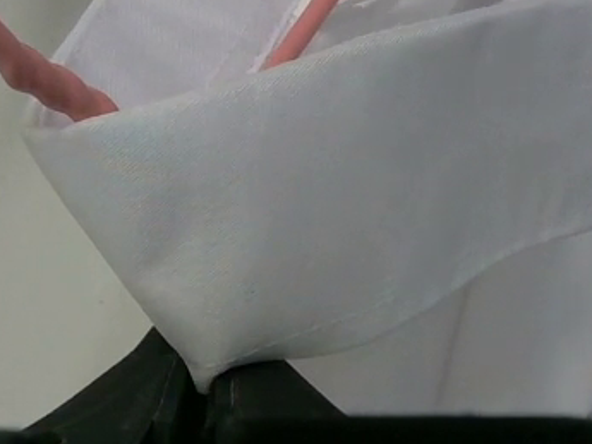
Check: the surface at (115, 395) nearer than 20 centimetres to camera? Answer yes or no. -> Yes
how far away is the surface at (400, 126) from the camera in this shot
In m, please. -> 0.107 metres
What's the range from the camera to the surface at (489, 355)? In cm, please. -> 35.1 centimetres
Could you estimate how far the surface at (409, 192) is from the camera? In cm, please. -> 11.1 centimetres
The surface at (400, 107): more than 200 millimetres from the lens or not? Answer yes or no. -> No
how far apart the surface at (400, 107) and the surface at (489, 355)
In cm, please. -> 27.2 centimetres
